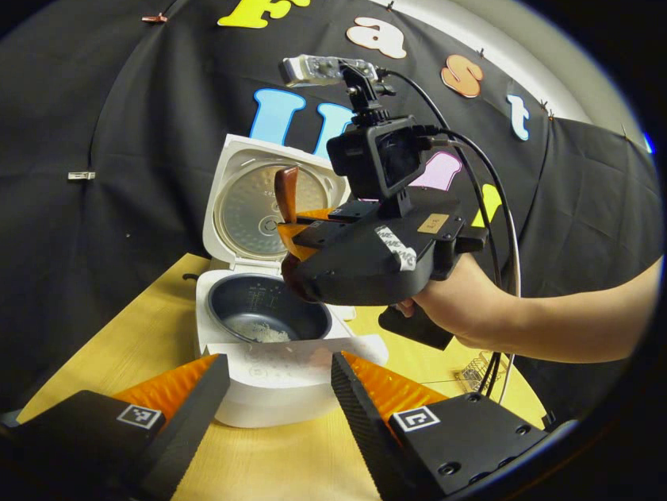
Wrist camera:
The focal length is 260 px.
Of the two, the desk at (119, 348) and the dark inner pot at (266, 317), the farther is the dark inner pot.
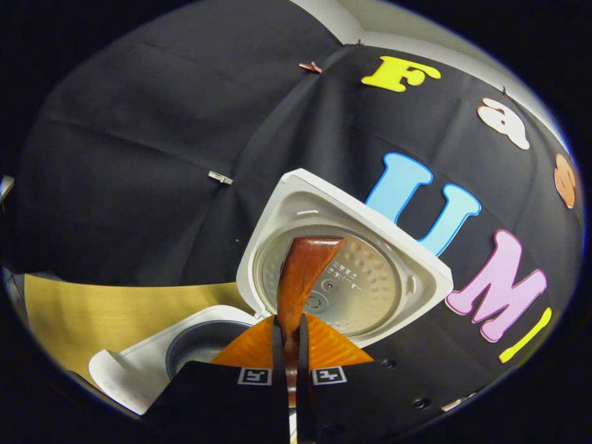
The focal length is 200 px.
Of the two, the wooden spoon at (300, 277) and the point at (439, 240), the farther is the point at (439, 240).
